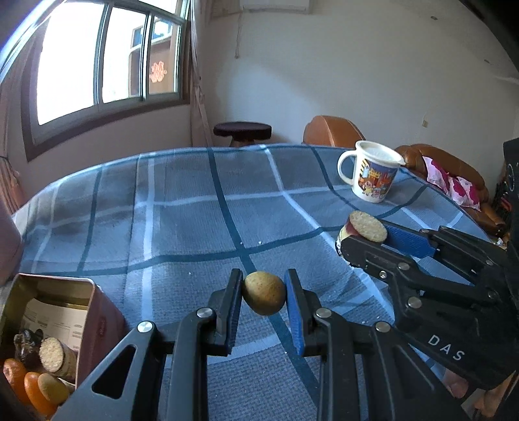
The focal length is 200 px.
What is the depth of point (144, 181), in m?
0.273
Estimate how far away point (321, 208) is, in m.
0.302
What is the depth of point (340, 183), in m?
0.378
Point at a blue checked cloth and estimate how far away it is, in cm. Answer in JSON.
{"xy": [159, 227], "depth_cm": 22.7}
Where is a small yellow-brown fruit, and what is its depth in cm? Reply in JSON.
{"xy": [263, 291], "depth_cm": 10.3}
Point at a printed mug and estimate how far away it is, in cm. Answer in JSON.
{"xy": [377, 164], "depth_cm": 28.7}
